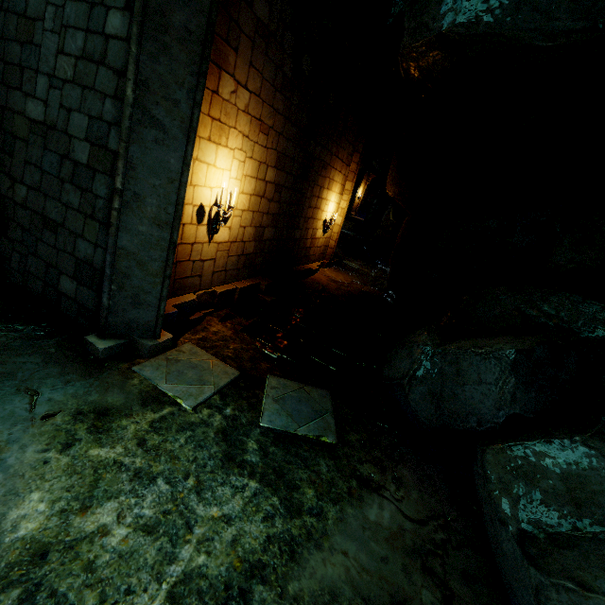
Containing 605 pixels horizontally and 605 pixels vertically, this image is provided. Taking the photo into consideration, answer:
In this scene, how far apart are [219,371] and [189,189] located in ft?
9.60

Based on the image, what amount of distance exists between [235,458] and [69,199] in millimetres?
4396

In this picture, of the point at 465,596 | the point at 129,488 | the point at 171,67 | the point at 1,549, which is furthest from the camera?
the point at 171,67

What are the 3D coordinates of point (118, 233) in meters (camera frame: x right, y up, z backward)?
(-2.39, 0.89, -3.93)

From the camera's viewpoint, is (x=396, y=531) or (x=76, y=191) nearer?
(x=396, y=531)

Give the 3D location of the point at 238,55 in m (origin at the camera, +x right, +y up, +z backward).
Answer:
(-1.00, 3.88, -4.74)

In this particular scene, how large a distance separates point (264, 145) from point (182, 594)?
21.8 ft

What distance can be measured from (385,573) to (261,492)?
145cm

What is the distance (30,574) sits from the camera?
6.89 ft

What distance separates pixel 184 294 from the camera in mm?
5648

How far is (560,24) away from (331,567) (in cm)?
600

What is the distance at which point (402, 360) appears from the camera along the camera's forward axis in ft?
17.1

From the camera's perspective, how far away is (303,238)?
9.88 meters

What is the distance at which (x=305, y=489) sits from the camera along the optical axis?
350 centimetres

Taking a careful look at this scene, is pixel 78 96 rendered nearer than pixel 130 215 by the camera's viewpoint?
No

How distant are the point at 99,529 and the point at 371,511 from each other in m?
2.78

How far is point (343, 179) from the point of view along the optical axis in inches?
441

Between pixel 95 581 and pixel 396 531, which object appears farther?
pixel 396 531

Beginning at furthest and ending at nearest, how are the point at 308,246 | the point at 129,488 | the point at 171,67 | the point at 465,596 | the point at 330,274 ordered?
the point at 330,274, the point at 308,246, the point at 171,67, the point at 465,596, the point at 129,488

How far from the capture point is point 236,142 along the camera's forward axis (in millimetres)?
5410

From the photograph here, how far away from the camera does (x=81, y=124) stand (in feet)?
13.9

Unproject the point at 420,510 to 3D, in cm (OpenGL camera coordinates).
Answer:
(151, -267, -387)

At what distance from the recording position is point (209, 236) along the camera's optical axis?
5.68 m
